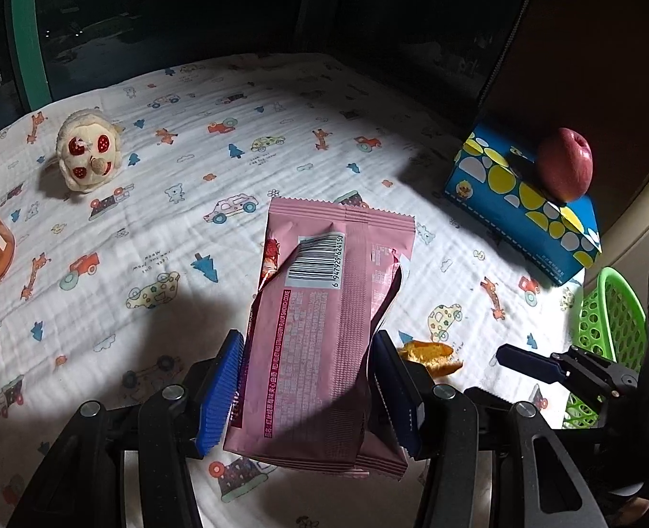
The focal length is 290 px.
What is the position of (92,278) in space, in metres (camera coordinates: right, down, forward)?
(-0.197, 0.013, 0.194)

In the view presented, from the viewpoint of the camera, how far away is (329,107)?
1.406 ft

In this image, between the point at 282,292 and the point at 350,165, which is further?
the point at 350,165

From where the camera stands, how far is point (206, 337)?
0.645 ft

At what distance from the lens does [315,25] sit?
54.2 centimetres

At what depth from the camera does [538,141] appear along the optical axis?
13.43 inches

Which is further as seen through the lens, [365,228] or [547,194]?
[547,194]

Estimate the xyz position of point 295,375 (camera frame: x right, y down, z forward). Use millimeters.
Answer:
(-10, 41, 102)

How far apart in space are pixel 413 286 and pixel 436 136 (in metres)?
0.33

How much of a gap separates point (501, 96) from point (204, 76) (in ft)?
1.65

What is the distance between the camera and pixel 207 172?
291 millimetres

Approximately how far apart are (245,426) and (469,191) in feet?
1.12

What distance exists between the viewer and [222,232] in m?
0.25

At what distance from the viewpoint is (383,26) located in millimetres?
490

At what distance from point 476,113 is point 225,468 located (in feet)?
2.17

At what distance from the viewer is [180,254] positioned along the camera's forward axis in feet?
0.75

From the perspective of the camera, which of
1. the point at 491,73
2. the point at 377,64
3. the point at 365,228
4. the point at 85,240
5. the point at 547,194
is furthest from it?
the point at 377,64

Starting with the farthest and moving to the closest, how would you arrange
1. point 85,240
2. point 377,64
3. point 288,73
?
point 377,64
point 288,73
point 85,240

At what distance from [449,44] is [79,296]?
70.5 centimetres

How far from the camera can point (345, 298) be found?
116 millimetres

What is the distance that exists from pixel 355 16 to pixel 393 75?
183 mm

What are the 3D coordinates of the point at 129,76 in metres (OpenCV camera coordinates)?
(-0.329, -0.325, 0.344)
